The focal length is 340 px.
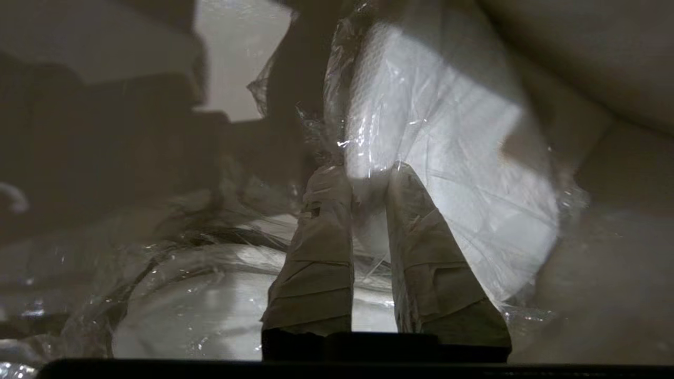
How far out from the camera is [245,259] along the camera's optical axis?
159mm

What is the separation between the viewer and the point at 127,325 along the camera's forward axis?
6.09 inches

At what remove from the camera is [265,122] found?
15.0 centimetres

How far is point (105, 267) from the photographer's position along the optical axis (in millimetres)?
152

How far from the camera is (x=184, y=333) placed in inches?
6.19

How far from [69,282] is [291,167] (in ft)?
0.367

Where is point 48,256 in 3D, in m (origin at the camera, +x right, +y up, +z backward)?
(-0.123, -0.028, -0.142)

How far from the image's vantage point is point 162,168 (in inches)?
5.65

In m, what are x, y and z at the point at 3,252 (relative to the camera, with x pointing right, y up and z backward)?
(-0.134, -0.025, -0.134)

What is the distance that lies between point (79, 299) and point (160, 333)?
0.038 meters

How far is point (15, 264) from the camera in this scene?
137mm

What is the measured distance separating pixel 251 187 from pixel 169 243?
4.5cm

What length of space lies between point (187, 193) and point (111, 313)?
0.066 m

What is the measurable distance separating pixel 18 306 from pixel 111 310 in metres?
0.034

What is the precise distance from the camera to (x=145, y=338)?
156mm

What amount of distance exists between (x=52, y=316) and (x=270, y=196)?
0.357 feet

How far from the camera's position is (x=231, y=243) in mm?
158

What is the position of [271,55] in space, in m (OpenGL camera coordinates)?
(-0.027, 0.054, -0.136)
